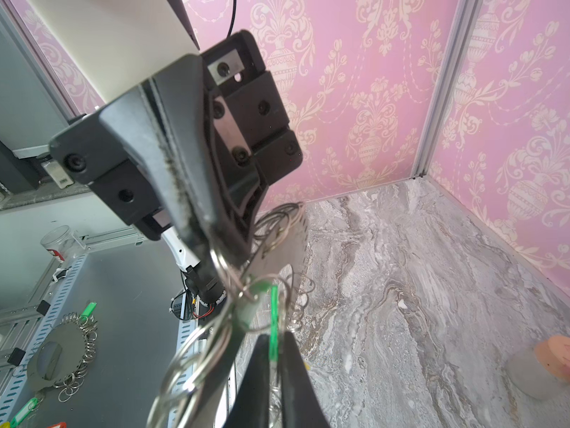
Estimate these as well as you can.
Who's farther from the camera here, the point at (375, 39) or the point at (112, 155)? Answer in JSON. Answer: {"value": "point at (375, 39)"}
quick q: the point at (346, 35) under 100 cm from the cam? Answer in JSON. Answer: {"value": true}
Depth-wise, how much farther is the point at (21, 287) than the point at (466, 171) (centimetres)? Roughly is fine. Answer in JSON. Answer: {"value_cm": 17}
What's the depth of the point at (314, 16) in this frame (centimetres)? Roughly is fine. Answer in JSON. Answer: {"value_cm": 57}
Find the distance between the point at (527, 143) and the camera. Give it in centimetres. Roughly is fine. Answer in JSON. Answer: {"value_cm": 57}
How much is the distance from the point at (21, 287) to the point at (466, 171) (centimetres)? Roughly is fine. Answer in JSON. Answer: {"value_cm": 166}
